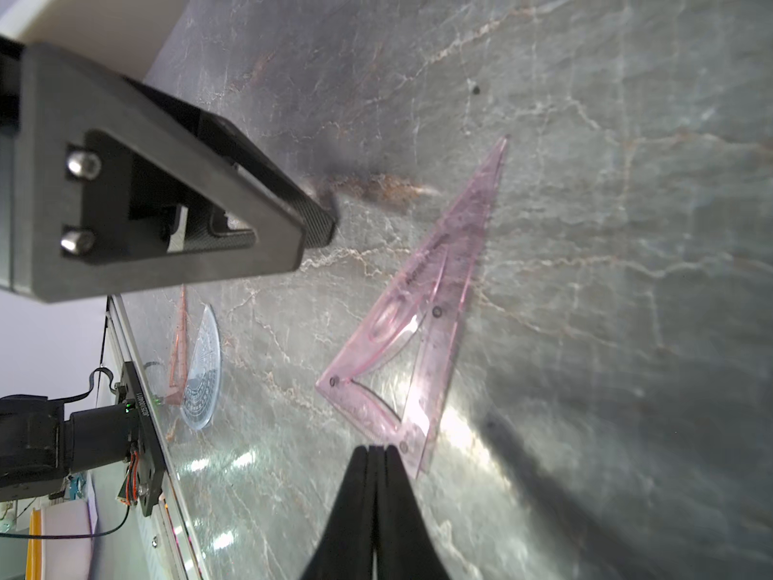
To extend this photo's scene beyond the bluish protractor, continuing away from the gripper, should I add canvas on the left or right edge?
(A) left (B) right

(A) left

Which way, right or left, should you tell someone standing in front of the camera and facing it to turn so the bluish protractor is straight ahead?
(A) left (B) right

(B) right

